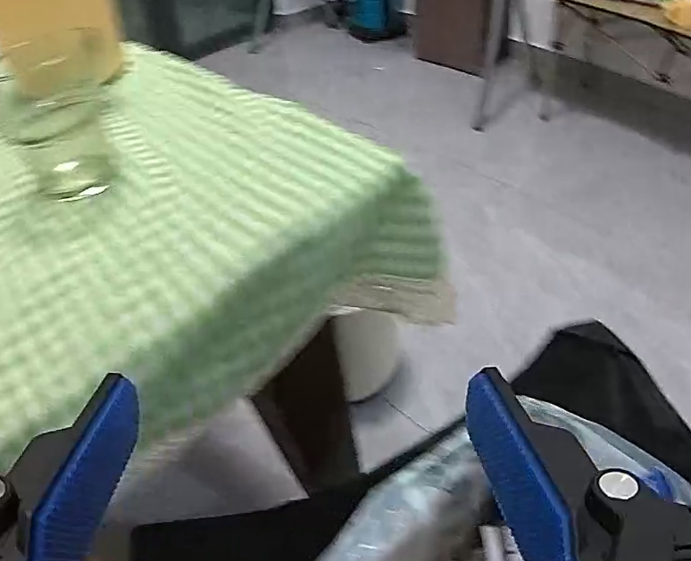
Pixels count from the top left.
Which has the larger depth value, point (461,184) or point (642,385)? Point (461,184), I'd say.
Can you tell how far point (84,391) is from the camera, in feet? I'd say 0.8 ft.
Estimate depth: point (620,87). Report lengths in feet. The depth is 6.5 ft.
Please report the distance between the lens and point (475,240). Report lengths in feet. Its depth is about 4.6 ft.
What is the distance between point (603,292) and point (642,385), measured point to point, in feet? roughly 2.7 ft
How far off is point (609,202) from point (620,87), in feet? roughly 2.8 ft
